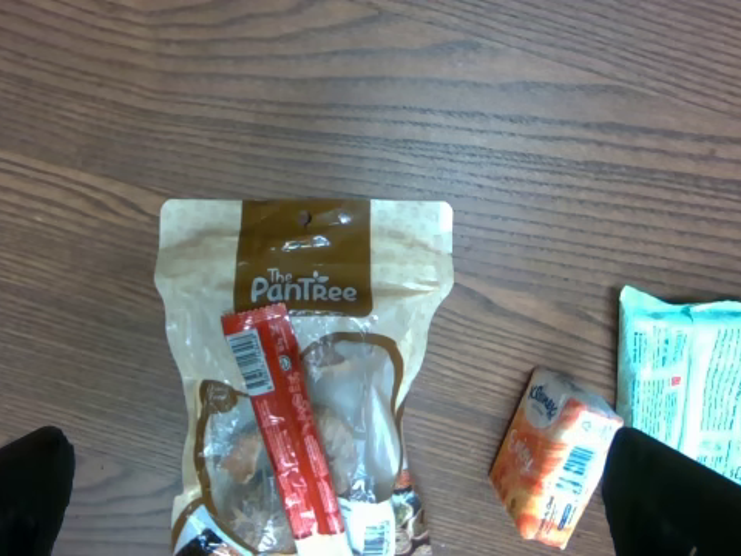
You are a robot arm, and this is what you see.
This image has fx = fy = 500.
Suppose a caption reads 'the orange packet located at (558, 454) appears on the right side of the red stick located at (283, 425)'. Is the caption in error?
A: no
B: yes
-> A
If the photo is cropped starting at the upper edge, would the orange packet located at (558, 454) be removed before the brown snack pouch located at (297, 294)?
A: no
B: yes
-> A
Which side of the brown snack pouch located at (297, 294) needs a block so the orange packet located at (558, 454) can't slide sideways into it, left or right, from the camera's view?
A: left
B: right
-> B
With y measured upward from the image's bottom edge, is the y of the orange packet located at (558, 454) less than the y of the brown snack pouch located at (297, 294)?
A: yes
B: no
-> A
